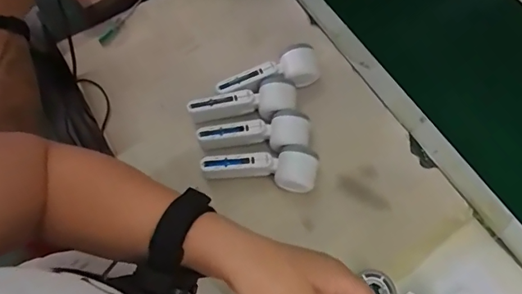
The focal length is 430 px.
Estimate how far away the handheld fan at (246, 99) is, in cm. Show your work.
Edge pixels: (192, 120), (296, 90)
Actual span: about 17.2 cm
Span in the image = sqrt((296 - 192)^2 + (120 - 90)^2) = 108 px
Distance from the camera = focal length * actual span / span in the image = 430 * 17.2 / 108 = 68.5 cm
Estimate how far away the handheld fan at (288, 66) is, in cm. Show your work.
Edge pixels: (217, 93), (311, 46)
Actual span: about 17.0 cm
Span in the image = sqrt((311 - 217)^2 + (93 - 46)^2) = 105 px
Distance from the camera = focal length * actual span / span in the image = 430 * 17.0 / 105 = 69.6 cm
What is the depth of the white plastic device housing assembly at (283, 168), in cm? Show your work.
Edge pixels: (201, 159), (316, 178)
Actual span: about 17.4 cm
Span in the image = sqrt((316 - 201)^2 + (178 - 159)^2) = 117 px
Distance from the camera = focal length * actual span / span in the image = 430 * 17.4 / 117 = 63.9 cm
